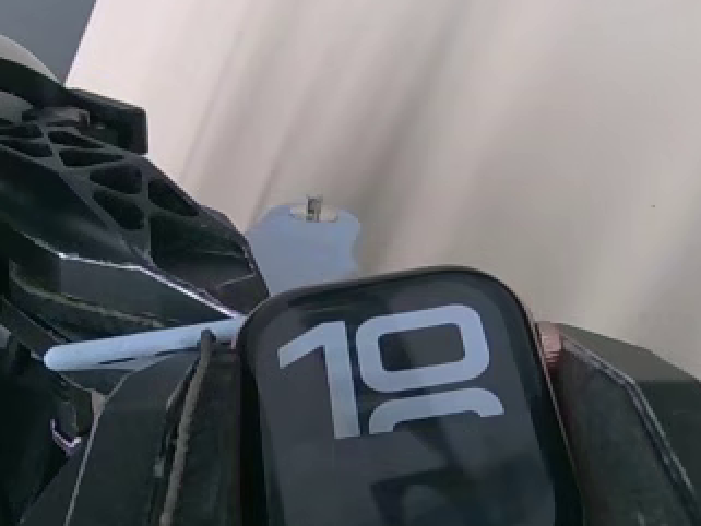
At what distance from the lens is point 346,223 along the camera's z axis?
0.512 ft

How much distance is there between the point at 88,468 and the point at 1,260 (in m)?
0.079

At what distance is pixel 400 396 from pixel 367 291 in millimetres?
15

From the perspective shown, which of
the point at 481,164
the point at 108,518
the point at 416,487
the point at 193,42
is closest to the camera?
the point at 108,518

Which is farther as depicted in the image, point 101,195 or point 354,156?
point 354,156

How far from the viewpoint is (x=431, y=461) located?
85 mm

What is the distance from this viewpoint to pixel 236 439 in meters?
0.084

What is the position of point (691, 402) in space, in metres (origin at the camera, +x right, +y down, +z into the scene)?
(0.029, 0.012, 0.075)

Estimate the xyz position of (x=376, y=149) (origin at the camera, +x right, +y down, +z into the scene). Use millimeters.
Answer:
(8, -35, 272)

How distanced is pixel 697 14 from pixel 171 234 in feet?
0.412

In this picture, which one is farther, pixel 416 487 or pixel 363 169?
pixel 363 169

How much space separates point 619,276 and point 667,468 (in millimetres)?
117

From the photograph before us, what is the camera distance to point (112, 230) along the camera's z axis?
11.8cm

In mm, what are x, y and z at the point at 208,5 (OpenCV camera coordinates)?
(-73, -131, 435)

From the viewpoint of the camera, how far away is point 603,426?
80mm

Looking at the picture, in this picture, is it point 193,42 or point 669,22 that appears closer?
point 669,22

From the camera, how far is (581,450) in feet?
0.282

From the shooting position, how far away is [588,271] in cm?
18.7

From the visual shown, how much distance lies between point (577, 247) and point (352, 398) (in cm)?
11.4

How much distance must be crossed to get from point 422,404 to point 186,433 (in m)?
0.026

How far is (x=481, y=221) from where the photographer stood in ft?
0.726

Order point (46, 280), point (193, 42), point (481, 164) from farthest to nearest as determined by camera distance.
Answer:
point (193, 42)
point (481, 164)
point (46, 280)

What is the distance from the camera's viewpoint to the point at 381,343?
0.095m
